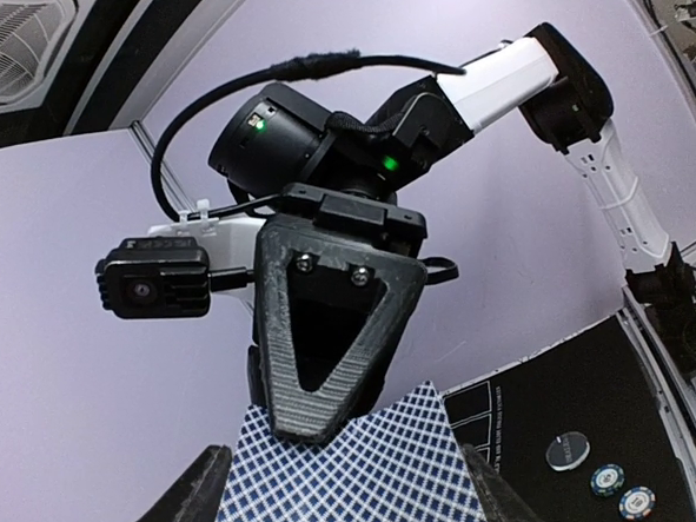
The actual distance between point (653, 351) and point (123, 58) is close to 268.3 centimeters.
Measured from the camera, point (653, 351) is 48.3 centimeters away.
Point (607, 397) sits 46.0 centimeters from the camera.
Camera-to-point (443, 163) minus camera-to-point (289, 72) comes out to 48.5 centimeters.
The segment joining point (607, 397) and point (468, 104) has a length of 45.0 centimeters.
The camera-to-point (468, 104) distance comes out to 27.7 centimeters.
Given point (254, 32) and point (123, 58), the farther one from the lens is point (123, 58).
